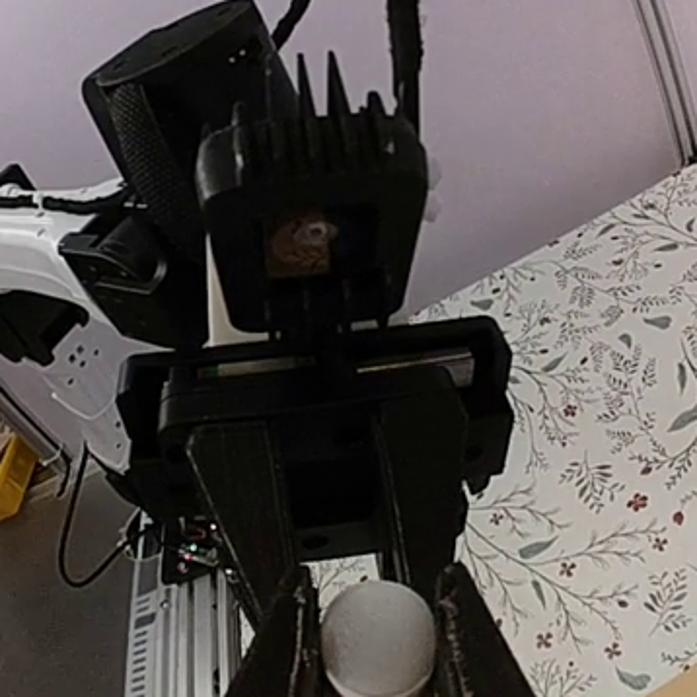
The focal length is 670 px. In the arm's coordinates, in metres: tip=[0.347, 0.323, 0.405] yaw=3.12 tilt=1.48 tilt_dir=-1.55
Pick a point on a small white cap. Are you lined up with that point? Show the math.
Small white cap: at (376, 625)
Spot straight below the gripper: (388, 602)
Gap right in the picture ≈ -0.003 m
Gap up in the picture ≈ -0.004 m
Picture right, in the arm's axes = (cos(yaw), sin(yaw)) = (cos(3.12), sin(3.12)) = (-1.000, 0.022)
Picture up, in the arm's axes = (-sin(yaw), cos(yaw)) = (-0.022, -1.000)
Move = gap right × picture right + gap up × picture up = -0.003 × (-1.000, 0.022) + (-0.004) × (-0.022, -1.000) = (0.003, 0.004) m
Goal = tip + move = (0.347, 0.323) + (0.003, 0.004) = (0.350, 0.327) m
Distance to move = √(0.003² + 0.004²) = 0.005 m
Lined up (within 0.02 m)? 0.005 < 0.02, so yes
